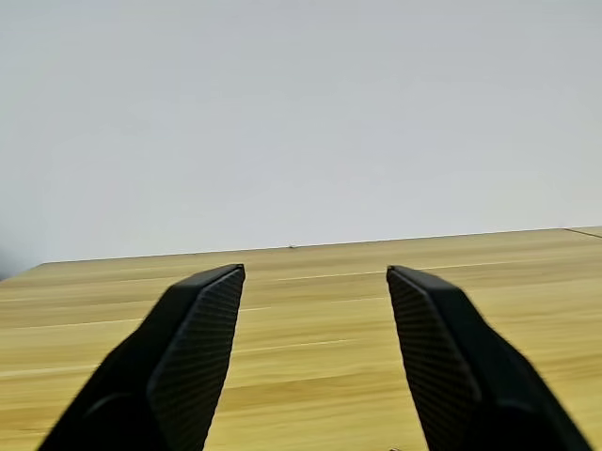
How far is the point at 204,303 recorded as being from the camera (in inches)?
2.78

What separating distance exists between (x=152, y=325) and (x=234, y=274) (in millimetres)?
34

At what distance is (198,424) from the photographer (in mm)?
69

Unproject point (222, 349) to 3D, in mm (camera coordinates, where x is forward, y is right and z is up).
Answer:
(84, -24, -31)

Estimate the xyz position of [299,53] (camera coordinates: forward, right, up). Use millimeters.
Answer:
(663, -13, 442)

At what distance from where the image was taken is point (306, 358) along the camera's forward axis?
0.385 m

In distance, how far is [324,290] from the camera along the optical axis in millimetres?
564

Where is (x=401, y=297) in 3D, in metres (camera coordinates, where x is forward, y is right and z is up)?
(0.087, 0.029, -0.017)

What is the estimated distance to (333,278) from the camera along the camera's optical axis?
0.613 m

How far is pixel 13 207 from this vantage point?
709 millimetres

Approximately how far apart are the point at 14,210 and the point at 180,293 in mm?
958

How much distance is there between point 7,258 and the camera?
2.460ft

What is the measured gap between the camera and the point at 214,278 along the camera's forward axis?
8.0cm

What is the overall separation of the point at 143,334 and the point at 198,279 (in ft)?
0.073

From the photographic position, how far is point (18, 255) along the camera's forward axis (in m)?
0.750
